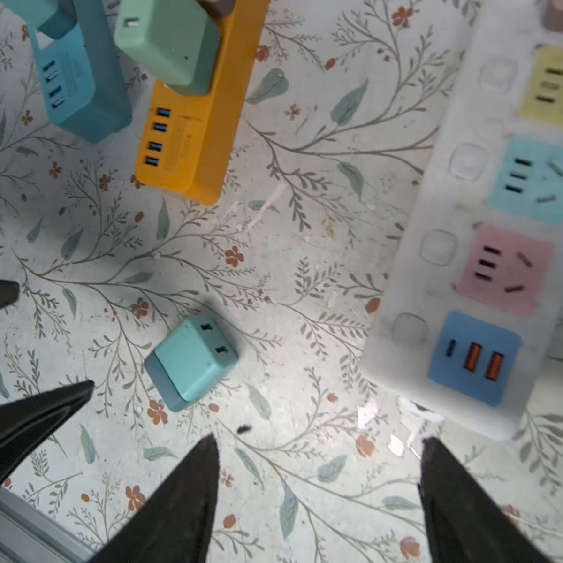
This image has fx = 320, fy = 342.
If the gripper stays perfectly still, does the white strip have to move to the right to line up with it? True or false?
False.
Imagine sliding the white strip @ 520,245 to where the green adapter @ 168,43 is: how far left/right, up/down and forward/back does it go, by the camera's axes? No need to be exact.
17 cm to the left / 10 cm up / 2 cm forward.
